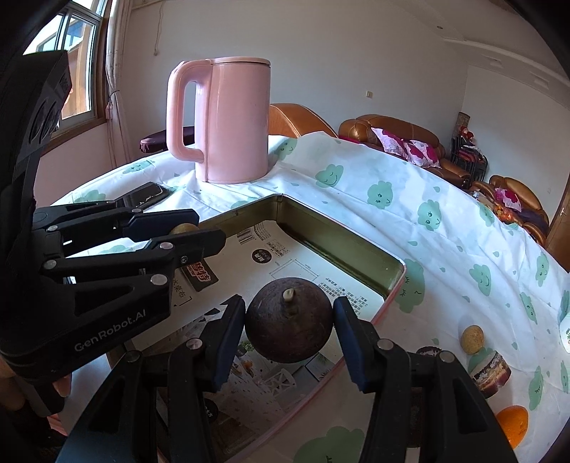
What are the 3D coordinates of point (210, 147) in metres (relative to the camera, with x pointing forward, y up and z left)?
(0.307, 0.154, 0.122)

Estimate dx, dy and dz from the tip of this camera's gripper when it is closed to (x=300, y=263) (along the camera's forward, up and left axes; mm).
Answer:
(81, 20, -11)

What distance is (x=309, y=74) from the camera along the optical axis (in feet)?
6.101

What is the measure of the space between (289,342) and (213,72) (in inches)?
13.53

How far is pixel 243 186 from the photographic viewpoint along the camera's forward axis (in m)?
0.326

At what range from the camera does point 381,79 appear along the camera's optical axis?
2071 millimetres

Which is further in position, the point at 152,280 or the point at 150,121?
the point at 150,121

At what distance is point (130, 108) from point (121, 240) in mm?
2175

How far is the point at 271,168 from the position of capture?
1.301ft

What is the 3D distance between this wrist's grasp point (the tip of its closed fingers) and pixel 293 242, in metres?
0.111

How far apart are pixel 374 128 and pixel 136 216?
2654 millimetres

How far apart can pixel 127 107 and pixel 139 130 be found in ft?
0.977

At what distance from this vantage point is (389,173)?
0.346 metres

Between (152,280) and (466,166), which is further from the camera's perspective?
(466,166)

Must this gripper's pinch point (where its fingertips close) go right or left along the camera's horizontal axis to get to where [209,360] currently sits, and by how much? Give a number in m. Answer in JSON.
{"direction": "left", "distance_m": 0.030}

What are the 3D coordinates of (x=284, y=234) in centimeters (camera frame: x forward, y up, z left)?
(23.9, 1.1, 0.4)

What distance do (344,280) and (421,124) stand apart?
3.801m

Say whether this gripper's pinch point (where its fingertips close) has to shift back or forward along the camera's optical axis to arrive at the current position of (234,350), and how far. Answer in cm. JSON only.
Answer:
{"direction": "back", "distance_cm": 3.9}

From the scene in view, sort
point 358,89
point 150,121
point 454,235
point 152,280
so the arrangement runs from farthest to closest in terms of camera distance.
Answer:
point 358,89 > point 150,121 > point 454,235 > point 152,280

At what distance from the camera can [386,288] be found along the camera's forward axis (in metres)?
0.179

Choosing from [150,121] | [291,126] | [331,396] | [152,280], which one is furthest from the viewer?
[150,121]

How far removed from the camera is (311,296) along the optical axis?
10.8cm

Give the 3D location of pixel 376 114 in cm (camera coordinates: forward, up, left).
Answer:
(238.5, 176.6, -118.7)

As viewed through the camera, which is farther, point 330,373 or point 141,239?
point 141,239

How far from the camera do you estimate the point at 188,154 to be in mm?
292

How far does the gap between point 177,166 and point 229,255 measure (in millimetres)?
282

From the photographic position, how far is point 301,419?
10.3 centimetres
